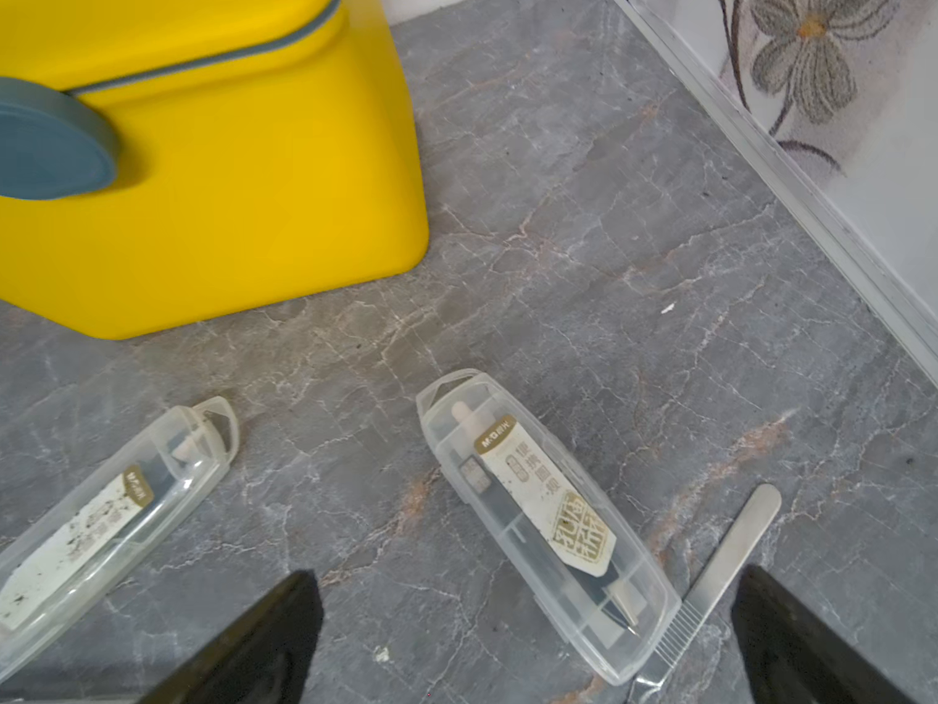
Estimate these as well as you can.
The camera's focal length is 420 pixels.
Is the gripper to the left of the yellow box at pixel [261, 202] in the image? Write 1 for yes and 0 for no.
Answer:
0
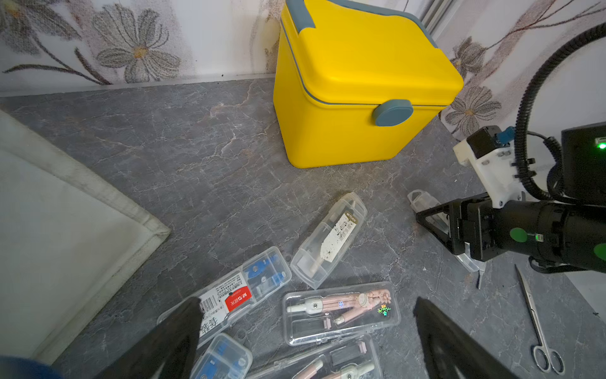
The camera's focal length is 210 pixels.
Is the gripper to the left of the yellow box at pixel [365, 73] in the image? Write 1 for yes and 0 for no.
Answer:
1
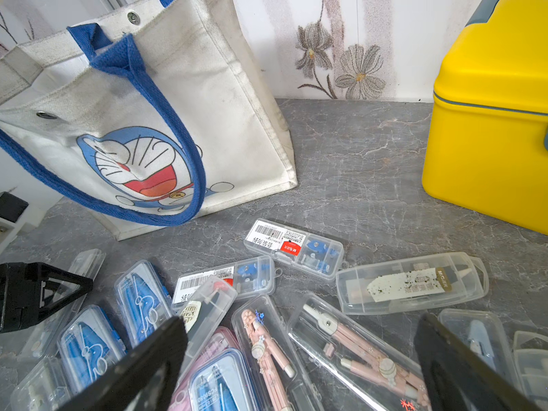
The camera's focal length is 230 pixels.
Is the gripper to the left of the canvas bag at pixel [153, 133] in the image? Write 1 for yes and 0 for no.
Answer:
0
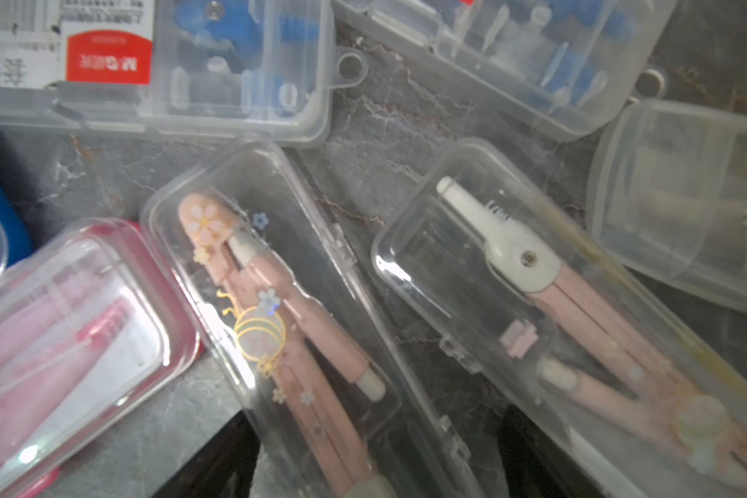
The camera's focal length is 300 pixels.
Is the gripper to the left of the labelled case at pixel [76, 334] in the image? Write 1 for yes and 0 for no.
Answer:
0
